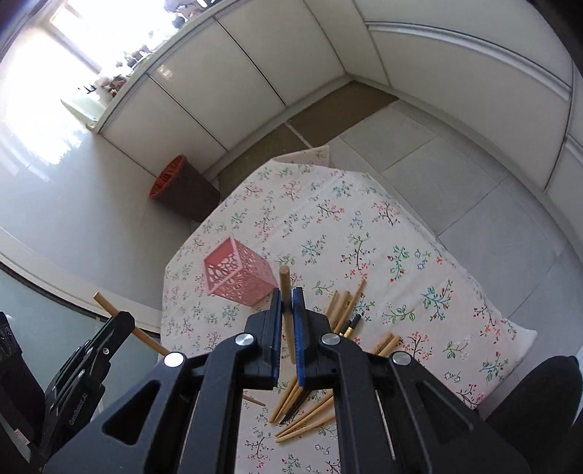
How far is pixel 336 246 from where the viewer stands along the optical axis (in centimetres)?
36.6

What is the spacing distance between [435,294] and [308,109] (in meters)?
1.18

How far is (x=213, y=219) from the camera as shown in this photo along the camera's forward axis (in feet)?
1.86

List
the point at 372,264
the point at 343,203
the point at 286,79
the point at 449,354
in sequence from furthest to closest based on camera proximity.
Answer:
the point at 286,79, the point at 343,203, the point at 372,264, the point at 449,354

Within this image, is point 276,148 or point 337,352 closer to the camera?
point 337,352

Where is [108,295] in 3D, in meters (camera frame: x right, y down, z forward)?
(-0.476, 0.149, 0.431)

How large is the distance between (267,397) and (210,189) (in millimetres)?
1002

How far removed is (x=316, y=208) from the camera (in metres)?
0.43

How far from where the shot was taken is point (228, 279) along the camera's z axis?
31.5cm

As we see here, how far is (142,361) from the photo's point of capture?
423mm

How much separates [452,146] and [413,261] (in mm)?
605

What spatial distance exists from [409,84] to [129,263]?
1256 mm

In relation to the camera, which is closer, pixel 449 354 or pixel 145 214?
pixel 449 354

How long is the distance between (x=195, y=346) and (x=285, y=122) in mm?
1168

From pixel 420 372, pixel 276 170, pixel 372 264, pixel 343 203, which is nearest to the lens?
pixel 420 372

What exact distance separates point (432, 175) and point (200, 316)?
0.76m

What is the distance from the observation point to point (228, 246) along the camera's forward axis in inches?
14.39

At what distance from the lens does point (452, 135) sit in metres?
0.61

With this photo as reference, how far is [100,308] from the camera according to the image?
1.267ft

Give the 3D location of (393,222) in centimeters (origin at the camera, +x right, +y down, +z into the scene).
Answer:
(15.9, -2.3, 33.1)

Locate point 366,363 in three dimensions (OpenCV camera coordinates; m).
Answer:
(0.025, 0.041, 0.063)

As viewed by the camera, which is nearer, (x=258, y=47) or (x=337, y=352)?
(x=337, y=352)

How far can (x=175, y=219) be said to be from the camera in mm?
1089
